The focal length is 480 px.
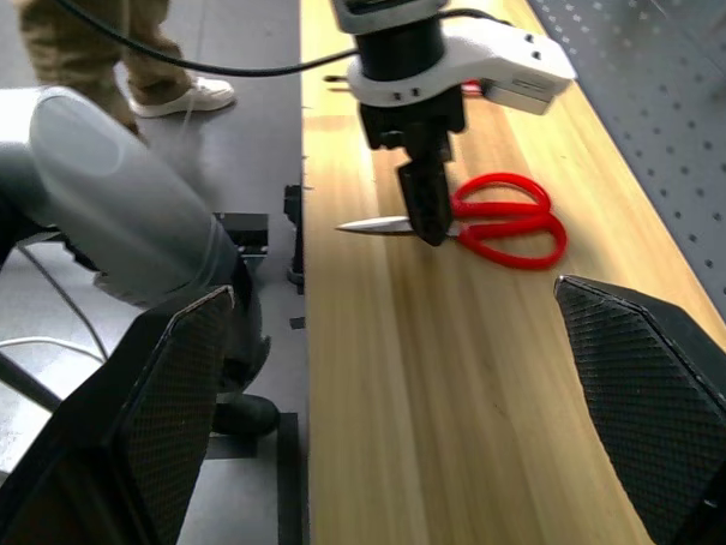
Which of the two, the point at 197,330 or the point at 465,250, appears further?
the point at 465,250

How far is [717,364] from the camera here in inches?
2.56

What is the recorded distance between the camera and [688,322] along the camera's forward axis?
72 mm

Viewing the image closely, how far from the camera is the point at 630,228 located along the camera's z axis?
0.369 m

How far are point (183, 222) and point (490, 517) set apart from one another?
0.283m

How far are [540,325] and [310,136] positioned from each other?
0.735 ft

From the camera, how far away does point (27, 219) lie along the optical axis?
27.1 cm

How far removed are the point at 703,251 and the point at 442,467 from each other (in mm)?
262

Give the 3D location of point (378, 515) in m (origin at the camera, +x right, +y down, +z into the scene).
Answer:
(0.007, 0.115, 0.223)

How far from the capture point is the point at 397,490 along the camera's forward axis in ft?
0.757

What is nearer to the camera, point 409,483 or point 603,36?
point 409,483

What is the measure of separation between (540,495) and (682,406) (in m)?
0.203

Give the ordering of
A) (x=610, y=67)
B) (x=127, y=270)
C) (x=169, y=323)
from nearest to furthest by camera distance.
1. (x=169, y=323)
2. (x=127, y=270)
3. (x=610, y=67)

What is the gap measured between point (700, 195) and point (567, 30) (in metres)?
0.253

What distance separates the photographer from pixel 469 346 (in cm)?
28.6

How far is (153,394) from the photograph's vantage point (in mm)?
63

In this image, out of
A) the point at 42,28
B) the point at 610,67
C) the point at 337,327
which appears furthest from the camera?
the point at 42,28

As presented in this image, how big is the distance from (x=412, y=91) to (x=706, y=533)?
0.225m

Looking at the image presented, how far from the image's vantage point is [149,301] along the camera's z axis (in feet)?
1.200

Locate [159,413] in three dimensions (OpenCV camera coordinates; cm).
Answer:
(-2.8, 2.0, 6.5)

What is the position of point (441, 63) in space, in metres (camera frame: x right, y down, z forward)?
(0.040, -0.108, 0.242)

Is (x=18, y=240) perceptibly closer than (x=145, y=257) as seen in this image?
Yes

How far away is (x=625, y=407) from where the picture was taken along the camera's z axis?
0.079 m
